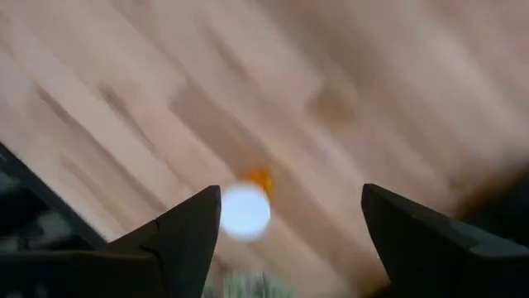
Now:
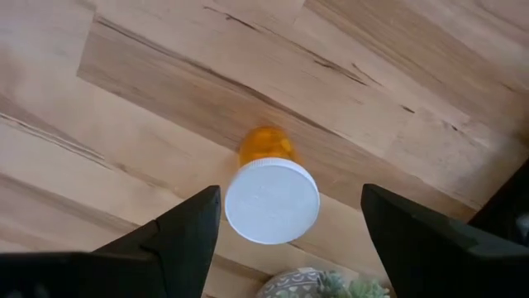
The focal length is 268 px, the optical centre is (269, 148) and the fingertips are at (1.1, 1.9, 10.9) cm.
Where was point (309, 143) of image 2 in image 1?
[282, 187]
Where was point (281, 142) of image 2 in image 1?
[266, 180]
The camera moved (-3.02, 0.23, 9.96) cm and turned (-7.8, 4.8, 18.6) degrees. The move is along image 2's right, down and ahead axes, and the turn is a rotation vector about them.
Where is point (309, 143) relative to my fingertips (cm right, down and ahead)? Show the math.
Match in image 1: (282, 187)
Lens distortion: small
With the camera's turn undone = (282, 187) rotated by (7.8, -4.8, -18.6) degrees = (266, 148)
Disparity in x = 266 − 309 = -43 px
Pixels from centre = 266 − 269 = -3 px
Depth = (focal length × move right − pixels from centre × move ahead) ÷ disparity = (268 × (-3.02) − (-3) × 9.96) ÷ (-43) = (-809.36 − (-29.88)) ÷ (-43) = -779.48 ÷ (-43) = 18.1 cm
Right of the camera = (x − centre x) × depth ÷ focal length = (309 − 269) × 18.1 ÷ 268 = 2.7 cm
Down from the camera = (y − centre y) × depth ÷ focal length = (143 − 148) × 18.1 ÷ 268 = -0.3 cm
From the fingertips = (right, down, depth) − fingertips = (2.7, -0.3, 18.1) − (1.1, 1.9, 10.9) = (1.6, -2.2, 7.2) cm
Between the fingers? no
